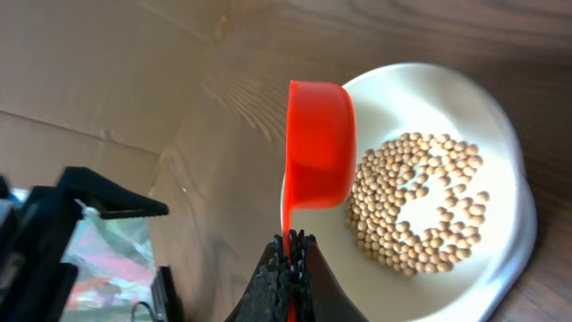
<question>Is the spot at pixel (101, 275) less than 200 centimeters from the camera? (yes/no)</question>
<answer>Yes.</answer>
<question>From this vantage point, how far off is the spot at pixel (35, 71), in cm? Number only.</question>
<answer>71.0</answer>
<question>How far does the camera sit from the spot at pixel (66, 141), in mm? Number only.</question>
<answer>794</answer>
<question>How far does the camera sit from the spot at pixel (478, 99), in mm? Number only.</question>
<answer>150</answer>
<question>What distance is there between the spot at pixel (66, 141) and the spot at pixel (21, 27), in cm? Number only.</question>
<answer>28.7</answer>
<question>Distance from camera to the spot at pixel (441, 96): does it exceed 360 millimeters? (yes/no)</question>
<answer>No.</answer>
